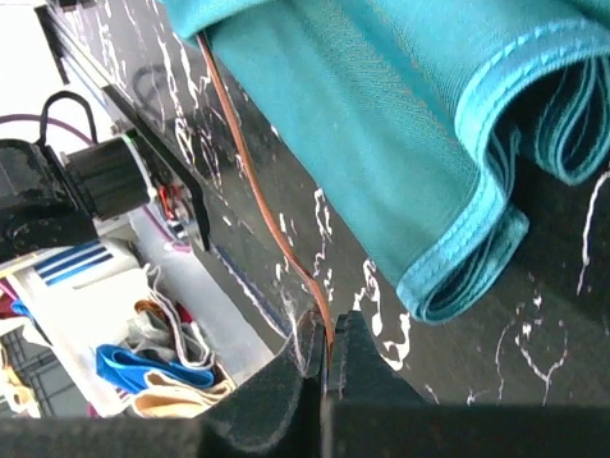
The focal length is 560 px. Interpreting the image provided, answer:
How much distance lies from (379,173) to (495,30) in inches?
2.75

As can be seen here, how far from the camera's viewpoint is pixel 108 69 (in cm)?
51.1

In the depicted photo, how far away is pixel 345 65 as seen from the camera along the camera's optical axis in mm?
165

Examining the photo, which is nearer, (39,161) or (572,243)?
(572,243)

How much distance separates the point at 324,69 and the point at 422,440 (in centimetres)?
15.8

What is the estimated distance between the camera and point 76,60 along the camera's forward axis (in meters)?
0.64

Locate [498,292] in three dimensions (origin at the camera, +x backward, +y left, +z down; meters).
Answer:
(-0.164, -0.059, 0.019)

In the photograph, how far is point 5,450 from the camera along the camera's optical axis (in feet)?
0.11

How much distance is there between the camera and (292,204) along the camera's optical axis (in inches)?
10.86

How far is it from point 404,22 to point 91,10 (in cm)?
41.5

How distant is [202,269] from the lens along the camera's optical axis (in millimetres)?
538

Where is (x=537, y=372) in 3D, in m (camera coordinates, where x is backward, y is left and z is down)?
(-0.162, -0.072, 0.044)

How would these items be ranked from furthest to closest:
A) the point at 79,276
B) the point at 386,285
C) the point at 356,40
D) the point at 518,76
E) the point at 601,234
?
1. the point at 79,276
2. the point at 386,285
3. the point at 356,40
4. the point at 601,234
5. the point at 518,76

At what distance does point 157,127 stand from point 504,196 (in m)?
0.37

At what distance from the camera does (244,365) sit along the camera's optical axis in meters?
0.57

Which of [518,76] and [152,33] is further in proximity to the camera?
[152,33]

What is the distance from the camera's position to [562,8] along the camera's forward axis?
96 millimetres

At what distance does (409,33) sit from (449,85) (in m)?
0.02

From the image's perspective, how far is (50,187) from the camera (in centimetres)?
43.3

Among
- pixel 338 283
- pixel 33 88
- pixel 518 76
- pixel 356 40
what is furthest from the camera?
pixel 33 88

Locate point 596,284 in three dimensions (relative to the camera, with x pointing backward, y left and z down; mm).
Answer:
(-129, -72, 14)

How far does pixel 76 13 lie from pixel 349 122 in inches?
17.55
